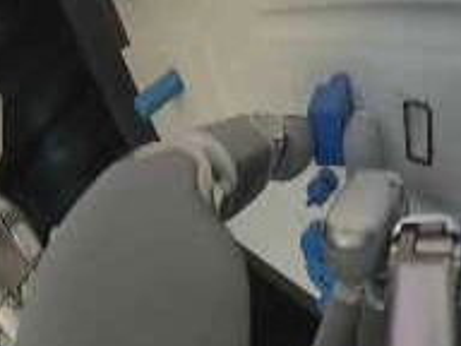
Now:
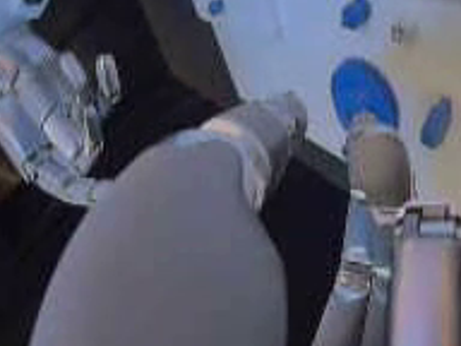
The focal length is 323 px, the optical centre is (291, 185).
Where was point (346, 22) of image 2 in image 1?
[312, 199]
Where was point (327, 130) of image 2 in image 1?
[299, 279]
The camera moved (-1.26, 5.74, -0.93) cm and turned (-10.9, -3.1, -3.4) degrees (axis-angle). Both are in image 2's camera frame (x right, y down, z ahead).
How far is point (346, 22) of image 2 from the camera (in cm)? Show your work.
Match in image 1: (312, 199)
Lens distortion: too large to triangulate
Depth by eye ≈ 19.1 cm
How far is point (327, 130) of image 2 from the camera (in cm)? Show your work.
Match in image 1: (299, 279)
Lens distortion: too large to triangulate
Depth by eye ≈ 32.5 cm
